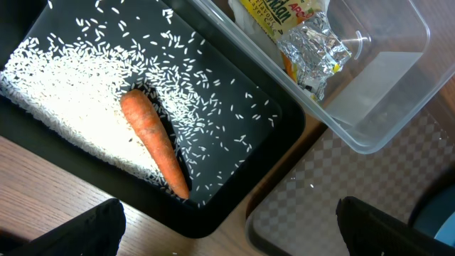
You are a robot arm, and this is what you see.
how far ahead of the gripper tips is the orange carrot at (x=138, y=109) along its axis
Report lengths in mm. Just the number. 133
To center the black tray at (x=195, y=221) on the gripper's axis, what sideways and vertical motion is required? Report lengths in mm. left 41, then down 155
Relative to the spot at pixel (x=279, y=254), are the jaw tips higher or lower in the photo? higher
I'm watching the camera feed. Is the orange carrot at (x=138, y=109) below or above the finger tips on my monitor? above
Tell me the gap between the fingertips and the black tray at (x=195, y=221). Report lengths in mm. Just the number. 208
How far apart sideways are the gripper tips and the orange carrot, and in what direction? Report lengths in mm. left 85
